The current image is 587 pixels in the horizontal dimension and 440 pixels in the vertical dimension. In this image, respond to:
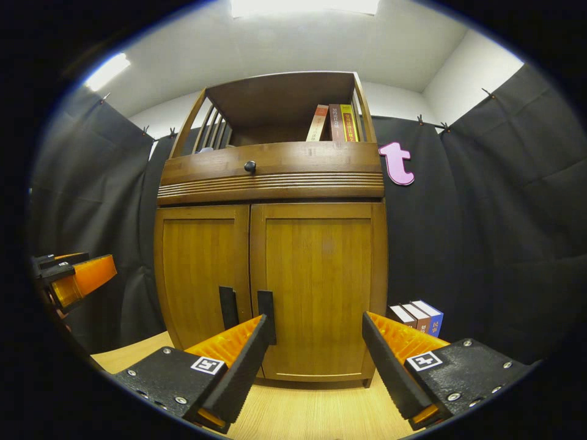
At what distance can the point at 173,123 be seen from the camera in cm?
127.4

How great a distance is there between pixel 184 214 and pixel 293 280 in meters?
0.320

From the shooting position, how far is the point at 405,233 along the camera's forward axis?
33.03 inches

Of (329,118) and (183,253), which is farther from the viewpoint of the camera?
(329,118)

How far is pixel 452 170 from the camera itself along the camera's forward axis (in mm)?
838

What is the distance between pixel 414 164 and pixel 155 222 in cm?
118.5

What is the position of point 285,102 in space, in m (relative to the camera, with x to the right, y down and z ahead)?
(-0.046, -0.587, 0.720)

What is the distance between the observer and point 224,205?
1.435ft

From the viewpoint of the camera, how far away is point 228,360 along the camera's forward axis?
0.078 m

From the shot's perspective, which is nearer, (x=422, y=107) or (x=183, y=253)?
(x=183, y=253)

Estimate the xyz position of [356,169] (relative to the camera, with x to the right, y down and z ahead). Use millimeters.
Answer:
(137, -128, 404)

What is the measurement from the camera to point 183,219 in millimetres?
436

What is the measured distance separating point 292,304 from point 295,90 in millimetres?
842

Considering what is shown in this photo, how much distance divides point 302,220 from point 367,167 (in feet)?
0.656

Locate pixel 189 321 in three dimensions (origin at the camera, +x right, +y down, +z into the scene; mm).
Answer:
(-285, 303, 402)

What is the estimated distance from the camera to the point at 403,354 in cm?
7.0

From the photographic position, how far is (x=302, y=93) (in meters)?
0.652

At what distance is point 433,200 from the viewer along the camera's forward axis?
836 millimetres

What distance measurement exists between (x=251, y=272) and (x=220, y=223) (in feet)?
0.468

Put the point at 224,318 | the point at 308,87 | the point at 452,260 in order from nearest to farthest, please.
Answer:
the point at 224,318 → the point at 308,87 → the point at 452,260

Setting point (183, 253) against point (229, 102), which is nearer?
point (183, 253)

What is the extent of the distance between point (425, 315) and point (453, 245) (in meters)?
0.657

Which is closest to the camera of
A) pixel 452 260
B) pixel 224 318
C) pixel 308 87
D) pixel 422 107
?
pixel 224 318
